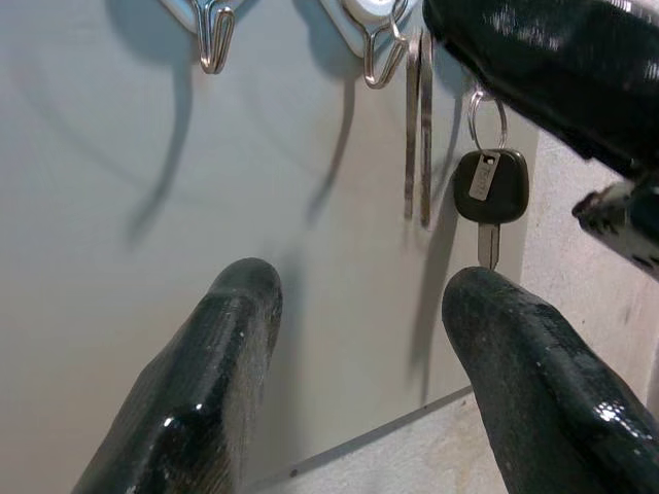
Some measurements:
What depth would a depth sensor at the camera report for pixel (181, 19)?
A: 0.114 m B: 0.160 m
A: 0.114 m
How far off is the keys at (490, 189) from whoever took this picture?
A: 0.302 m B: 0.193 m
B: 0.193 m
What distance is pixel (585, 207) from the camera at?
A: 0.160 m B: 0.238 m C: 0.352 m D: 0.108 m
D: 0.108 m
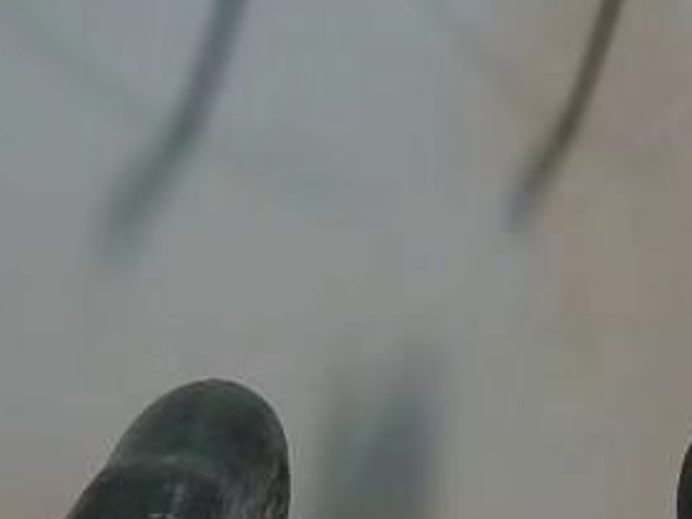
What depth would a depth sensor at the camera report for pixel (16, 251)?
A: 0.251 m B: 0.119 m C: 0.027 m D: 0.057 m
B: 0.119 m
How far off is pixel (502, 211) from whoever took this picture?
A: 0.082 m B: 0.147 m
B: 0.147 m
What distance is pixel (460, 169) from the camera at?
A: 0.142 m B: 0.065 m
A: 0.142 m
